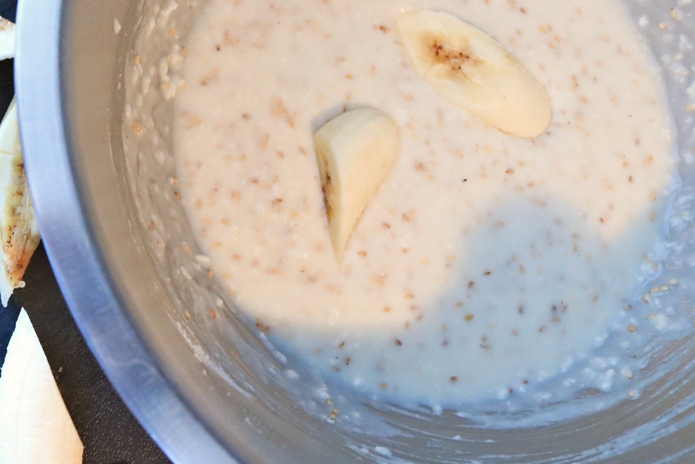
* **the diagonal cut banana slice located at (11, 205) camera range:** 28.5 centimetres
